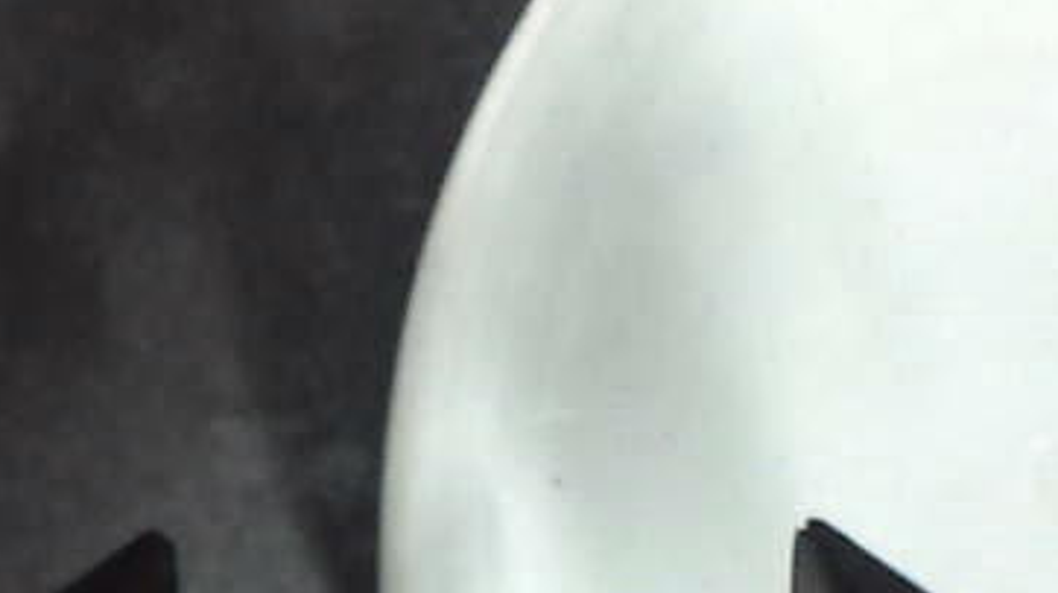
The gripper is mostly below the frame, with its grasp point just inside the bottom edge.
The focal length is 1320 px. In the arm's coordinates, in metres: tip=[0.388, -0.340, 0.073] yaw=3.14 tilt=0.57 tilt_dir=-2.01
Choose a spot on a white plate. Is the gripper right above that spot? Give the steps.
White plate: at (925, 188)
Spot straight below the gripper: (450, 551)
Offset right in the picture ≈ 0.069 m
Offset up in the picture ≈ 0.046 m
Picture right, in the arm's axes = (cos(yaw), sin(yaw)) = (cos(3.14), sin(3.14)) = (-1.000, 0.002)
Picture up, in the arm's axes = (-sin(yaw), cos(yaw)) = (-0.002, -1.000)
Move = offset right × picture right + offset up × picture up = 0.069 × (-1.000, 0.002) + 0.046 × (-0.002, -1.000) = (-0.069, -0.046) m
Goal = tip + move = (0.388, -0.340) + (-0.069, -0.046) = (0.319, -0.386) m
Length of the move = √((-0.069)² + (-0.046)²) = 0.083 m
Lined up (within 0.02 m)? 0.083 ≥ 0.02, so no
